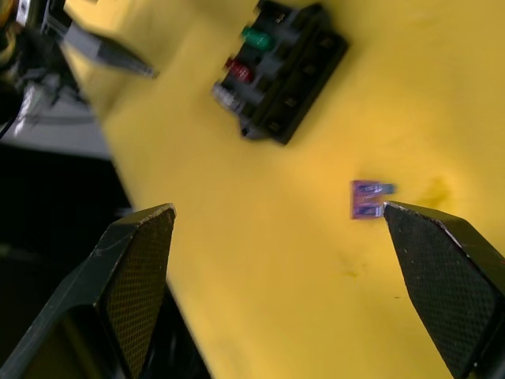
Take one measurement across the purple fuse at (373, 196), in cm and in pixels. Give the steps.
Real size ≈ 1.7 cm
Edge pixels: (373, 181), (373, 218)
Apparent size = 218 - 181 = 37 px
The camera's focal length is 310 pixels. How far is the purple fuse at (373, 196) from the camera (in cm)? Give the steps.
Depth = focal length * real size / apparent size = 310 * 1.7 / 37 = 14.2 cm
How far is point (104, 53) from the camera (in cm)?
25.4
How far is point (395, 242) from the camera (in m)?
0.09
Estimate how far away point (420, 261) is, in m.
0.08
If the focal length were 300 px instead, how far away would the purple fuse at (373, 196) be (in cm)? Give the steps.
Depth = focal length * real size / apparent size = 300 * 1.7 / 37 = 13.8 cm
